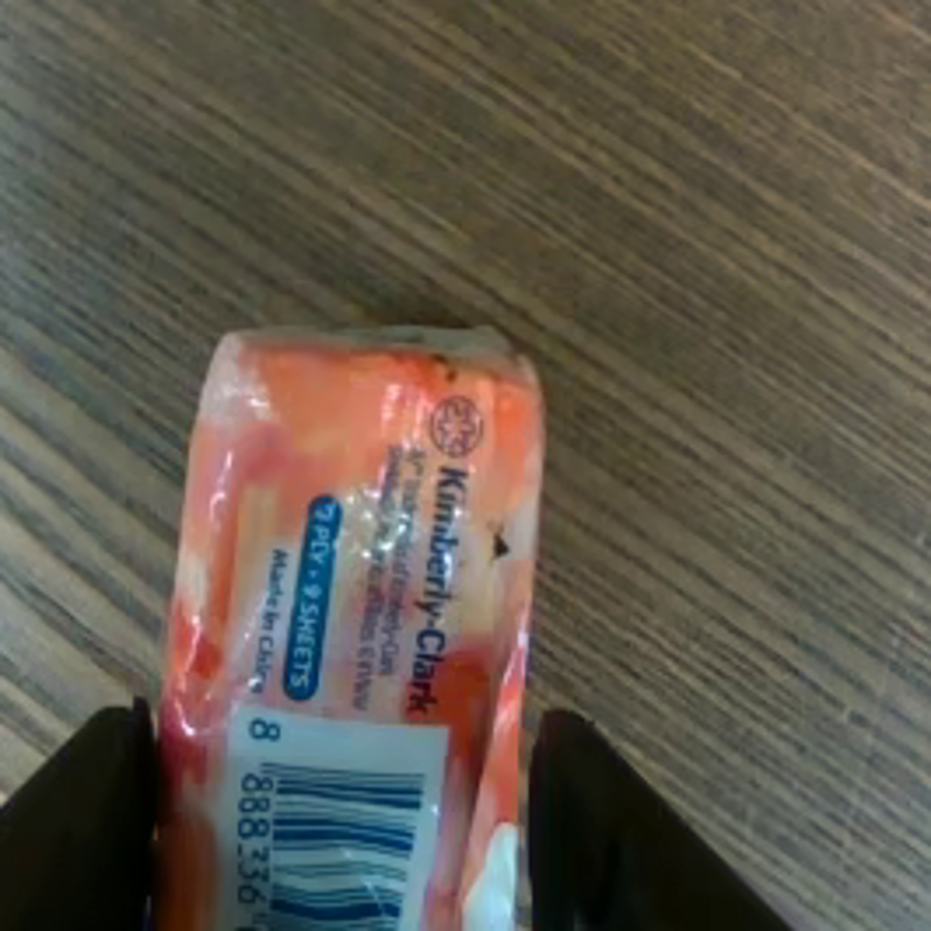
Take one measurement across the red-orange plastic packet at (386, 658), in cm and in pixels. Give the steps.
Physical size ~ 2.7 cm
Edge pixels: (169, 645), (522, 667)
Apparent size = sqrt((522 - 169)**2 + (667 - 645)**2) = 354 px
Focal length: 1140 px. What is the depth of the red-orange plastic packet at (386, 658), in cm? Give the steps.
Distance = focal length * physical size / apparent size = 1140 * 2.7 / 354 = 8.7 cm
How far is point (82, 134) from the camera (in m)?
0.137
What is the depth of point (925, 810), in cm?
12.7
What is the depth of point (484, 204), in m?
0.131
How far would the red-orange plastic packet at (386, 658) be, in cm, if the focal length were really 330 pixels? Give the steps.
Distance = focal length * physical size / apparent size = 330 * 2.7 / 354 = 2.5 cm
